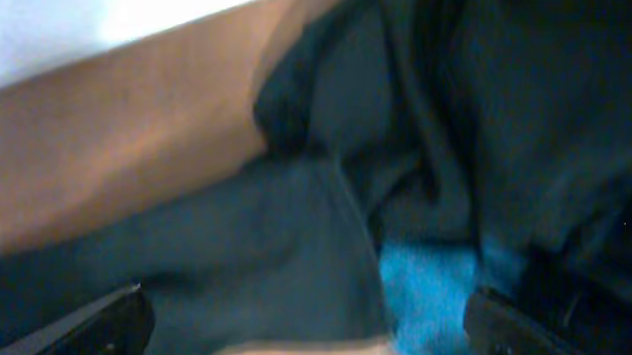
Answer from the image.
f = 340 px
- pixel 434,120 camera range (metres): 0.187
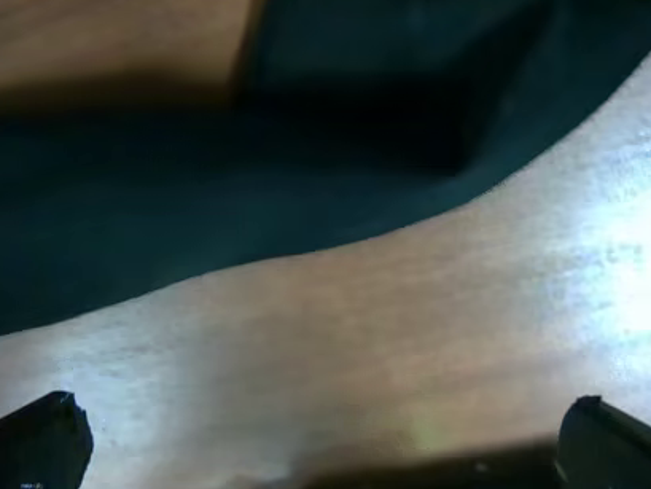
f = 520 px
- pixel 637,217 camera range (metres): 0.234
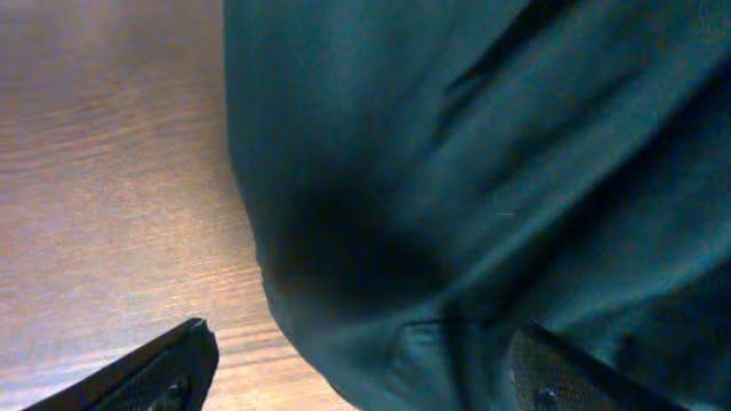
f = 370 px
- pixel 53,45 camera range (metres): 0.247
